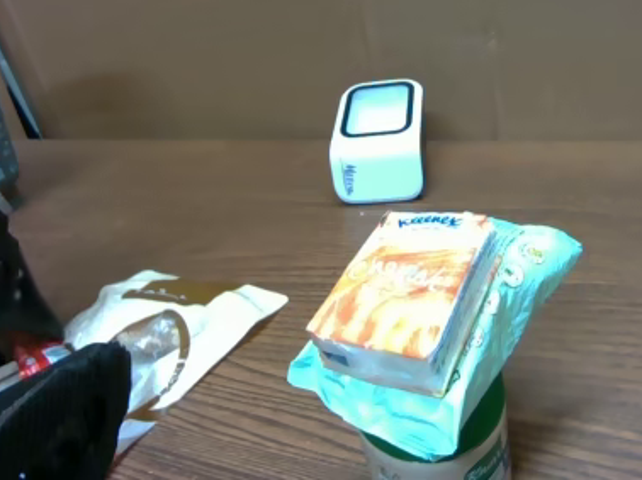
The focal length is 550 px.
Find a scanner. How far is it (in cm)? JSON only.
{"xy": [377, 139], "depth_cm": 53.1}
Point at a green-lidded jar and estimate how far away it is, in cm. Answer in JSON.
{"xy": [488, 426], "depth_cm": 22.0}
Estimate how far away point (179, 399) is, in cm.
34.8
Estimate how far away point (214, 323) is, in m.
0.388
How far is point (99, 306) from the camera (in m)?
0.443
